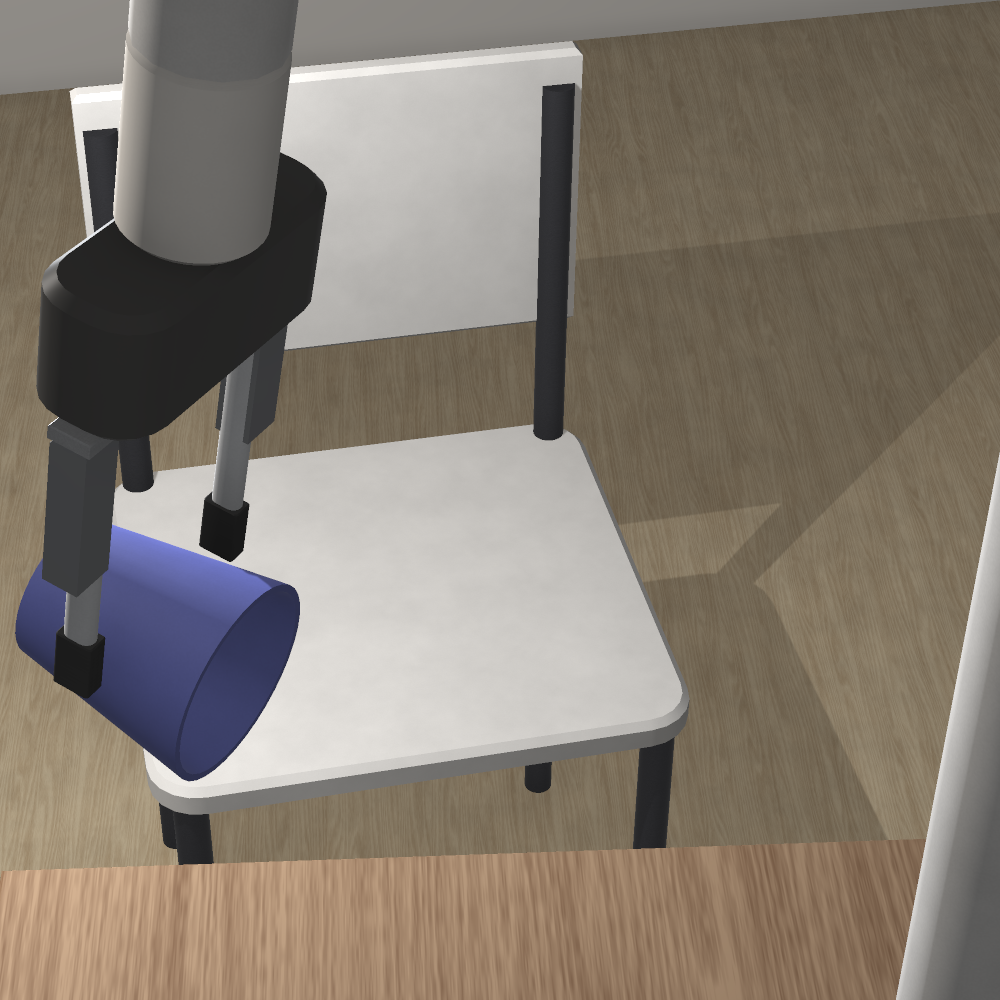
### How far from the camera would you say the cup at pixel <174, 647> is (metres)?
Approx. 0.83 meters.

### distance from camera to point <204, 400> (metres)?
Approx. 2.97 meters.

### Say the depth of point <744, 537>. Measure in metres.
Approx. 2.76 meters.

